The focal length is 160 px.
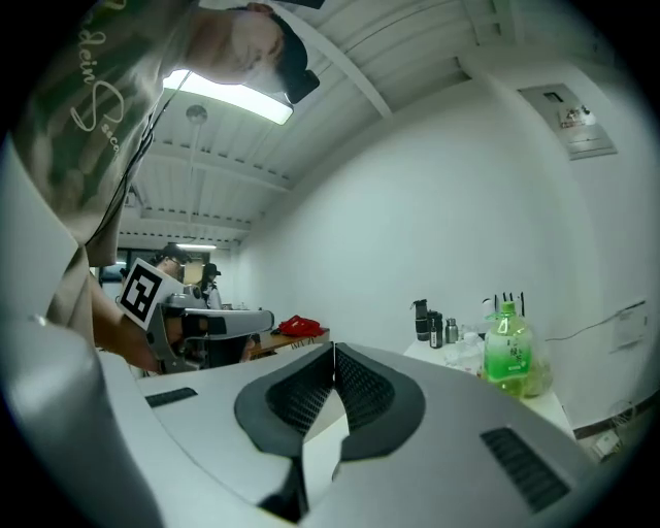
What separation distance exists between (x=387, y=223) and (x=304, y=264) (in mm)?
1107

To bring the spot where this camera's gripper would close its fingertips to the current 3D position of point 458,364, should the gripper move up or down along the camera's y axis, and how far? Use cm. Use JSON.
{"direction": "down", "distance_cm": 33.4}

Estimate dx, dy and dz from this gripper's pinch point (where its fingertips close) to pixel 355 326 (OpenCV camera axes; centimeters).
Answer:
(20.8, 49.0, 127.6)

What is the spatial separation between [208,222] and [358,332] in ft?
11.917

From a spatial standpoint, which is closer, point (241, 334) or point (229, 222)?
point (241, 334)

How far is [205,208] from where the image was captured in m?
2.489

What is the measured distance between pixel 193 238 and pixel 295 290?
3.519m

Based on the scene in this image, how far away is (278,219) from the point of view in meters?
2.413

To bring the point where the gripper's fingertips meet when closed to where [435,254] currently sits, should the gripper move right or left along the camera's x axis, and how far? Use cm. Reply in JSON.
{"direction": "right", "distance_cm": 68.9}

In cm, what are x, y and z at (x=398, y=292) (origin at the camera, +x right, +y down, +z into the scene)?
(48.9, 18.6, 111.4)

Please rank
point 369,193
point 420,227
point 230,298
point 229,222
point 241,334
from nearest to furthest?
point 241,334 → point 420,227 → point 369,193 → point 229,222 → point 230,298

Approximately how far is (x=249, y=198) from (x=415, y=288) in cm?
298.2

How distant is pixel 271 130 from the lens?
133.5 centimetres

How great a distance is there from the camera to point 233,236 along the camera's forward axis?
3.774m

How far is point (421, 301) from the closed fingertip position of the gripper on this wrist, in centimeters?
94.5

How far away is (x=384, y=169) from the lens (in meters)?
1.190

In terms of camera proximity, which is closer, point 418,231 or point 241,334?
point 241,334

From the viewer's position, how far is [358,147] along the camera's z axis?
4.510ft

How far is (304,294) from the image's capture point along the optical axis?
1.891m

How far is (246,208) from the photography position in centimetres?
284.8

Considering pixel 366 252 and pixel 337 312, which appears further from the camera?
pixel 337 312

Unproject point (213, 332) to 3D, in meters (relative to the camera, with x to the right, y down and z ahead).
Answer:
(-0.136, 0.074, 0.144)

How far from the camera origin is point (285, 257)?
7.288ft

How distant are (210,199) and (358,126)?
2.697 meters

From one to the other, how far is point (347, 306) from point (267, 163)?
2115 mm

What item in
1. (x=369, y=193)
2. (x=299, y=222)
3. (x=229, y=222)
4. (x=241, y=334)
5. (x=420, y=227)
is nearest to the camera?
(x=241, y=334)

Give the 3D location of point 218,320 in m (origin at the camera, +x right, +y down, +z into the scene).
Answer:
(-0.132, 0.060, 0.149)
